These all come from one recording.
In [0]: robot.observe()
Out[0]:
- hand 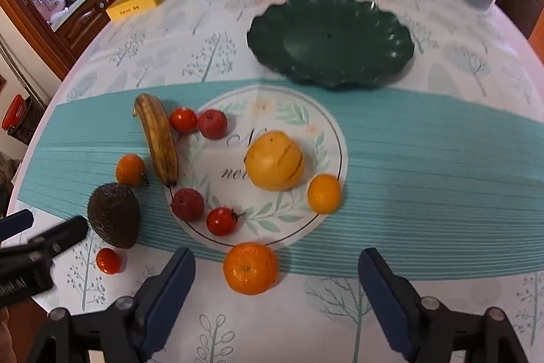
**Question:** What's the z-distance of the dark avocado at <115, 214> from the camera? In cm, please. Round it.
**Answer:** 21

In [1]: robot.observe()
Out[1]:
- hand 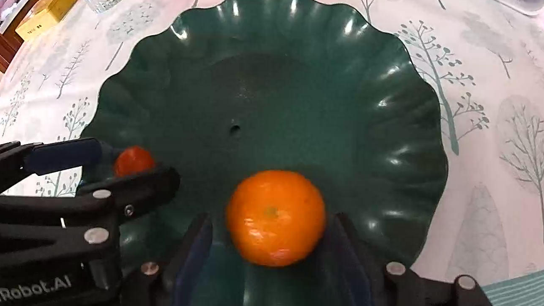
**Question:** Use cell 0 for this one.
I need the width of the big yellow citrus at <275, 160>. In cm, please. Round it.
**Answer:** 5

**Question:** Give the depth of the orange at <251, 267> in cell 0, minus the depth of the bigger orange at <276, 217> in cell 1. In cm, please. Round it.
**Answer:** 9

